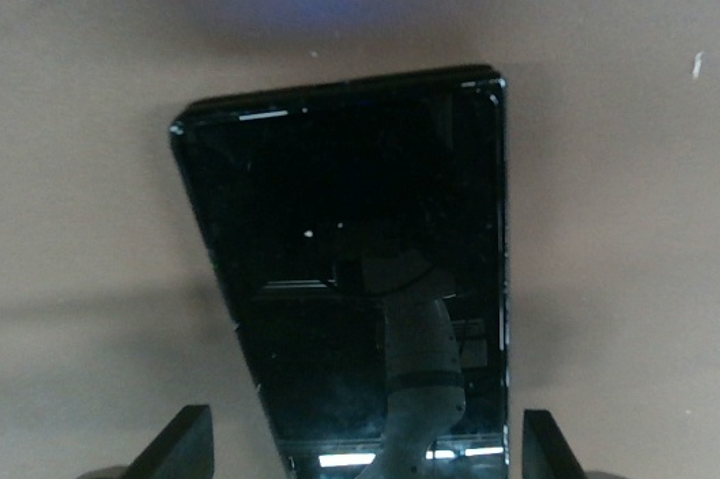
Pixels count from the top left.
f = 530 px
my fingertips and the black phone: how far apart? Use centimetres. Number only.
=> 5.0
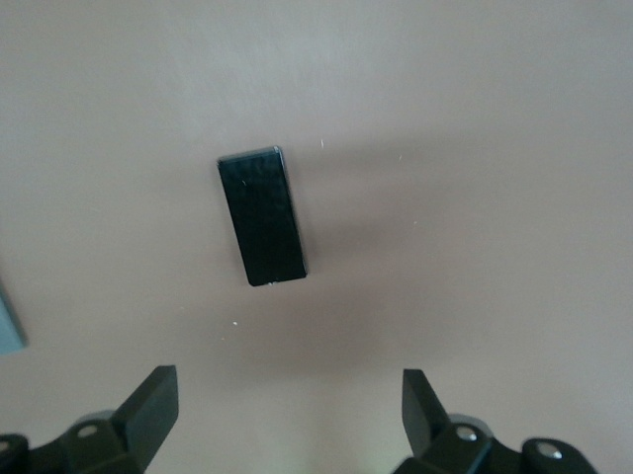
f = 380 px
my fingertips and the phone at (263, 217): how far apart? Use centimetres. Number only.
=> 28.7
